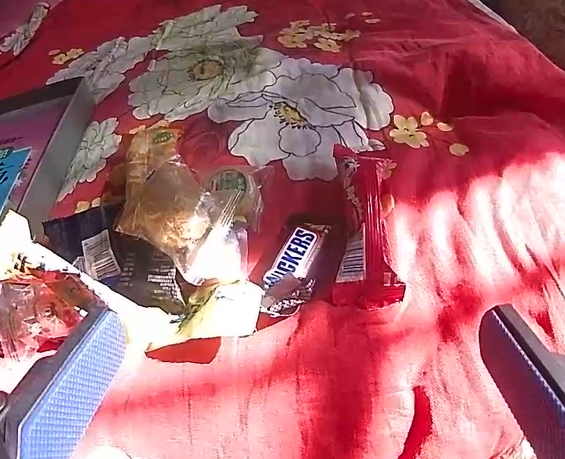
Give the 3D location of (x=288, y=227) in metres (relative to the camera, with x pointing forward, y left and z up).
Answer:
(0.271, -0.004, 0.001)

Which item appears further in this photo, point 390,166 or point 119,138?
point 119,138

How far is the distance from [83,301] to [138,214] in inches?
2.36

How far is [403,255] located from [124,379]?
0.175 metres

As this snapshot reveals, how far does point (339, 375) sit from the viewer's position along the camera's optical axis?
0.201 metres

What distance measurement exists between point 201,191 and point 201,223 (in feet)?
0.065

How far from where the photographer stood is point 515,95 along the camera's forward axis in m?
0.303

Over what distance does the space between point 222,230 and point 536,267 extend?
183 mm

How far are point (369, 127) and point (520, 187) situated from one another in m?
0.124

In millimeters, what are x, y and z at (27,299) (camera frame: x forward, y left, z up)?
(224, 155, -46)

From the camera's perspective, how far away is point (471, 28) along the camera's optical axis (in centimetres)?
37.7

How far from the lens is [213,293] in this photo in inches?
9.09

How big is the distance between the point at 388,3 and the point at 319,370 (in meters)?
0.445

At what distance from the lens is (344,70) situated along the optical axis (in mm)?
336

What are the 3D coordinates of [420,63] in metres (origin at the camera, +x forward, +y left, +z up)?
(0.324, -0.115, 0.137)

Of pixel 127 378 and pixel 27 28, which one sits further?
pixel 27 28

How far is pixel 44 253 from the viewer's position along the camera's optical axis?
7.54 inches

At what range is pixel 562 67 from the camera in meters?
1.108

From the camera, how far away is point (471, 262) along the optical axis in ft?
0.745

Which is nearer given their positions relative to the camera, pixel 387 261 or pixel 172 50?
pixel 387 261

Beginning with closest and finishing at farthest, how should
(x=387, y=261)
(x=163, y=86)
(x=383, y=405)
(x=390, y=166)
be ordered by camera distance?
(x=383, y=405) → (x=387, y=261) → (x=390, y=166) → (x=163, y=86)

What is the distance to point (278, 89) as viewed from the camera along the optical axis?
343 millimetres

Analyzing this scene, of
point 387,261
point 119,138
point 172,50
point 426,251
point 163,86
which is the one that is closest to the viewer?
point 387,261
